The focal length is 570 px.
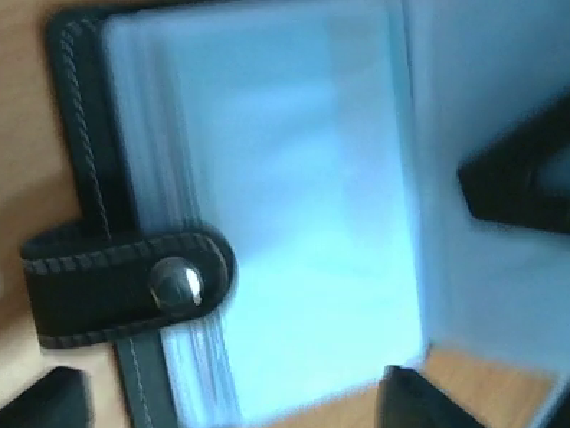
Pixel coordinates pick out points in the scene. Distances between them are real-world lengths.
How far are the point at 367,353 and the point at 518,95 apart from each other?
0.242 feet

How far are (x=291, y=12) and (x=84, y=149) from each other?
0.06m

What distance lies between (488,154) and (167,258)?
0.242ft

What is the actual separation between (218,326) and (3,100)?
0.07 m

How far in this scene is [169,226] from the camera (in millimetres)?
120

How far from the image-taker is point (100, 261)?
0.343 feet

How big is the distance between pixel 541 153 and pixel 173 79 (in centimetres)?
7.8

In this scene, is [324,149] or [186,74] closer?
[186,74]

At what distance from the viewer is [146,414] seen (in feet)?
0.43

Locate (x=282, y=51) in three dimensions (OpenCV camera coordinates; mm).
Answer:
(-1, -37, 126)

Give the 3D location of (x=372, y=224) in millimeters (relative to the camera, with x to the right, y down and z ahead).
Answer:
(22, 2, 148)

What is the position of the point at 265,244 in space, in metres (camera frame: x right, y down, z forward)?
(-0.005, 0.007, 0.131)

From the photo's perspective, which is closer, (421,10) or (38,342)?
(38,342)

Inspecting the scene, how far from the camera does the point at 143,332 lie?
110mm

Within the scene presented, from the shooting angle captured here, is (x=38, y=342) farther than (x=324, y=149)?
No

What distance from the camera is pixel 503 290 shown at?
145 millimetres

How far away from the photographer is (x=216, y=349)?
12.9 cm

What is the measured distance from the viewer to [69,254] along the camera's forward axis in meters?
0.10

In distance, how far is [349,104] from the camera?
0.455ft

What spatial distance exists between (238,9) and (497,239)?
0.08 meters

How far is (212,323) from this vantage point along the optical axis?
0.422 ft
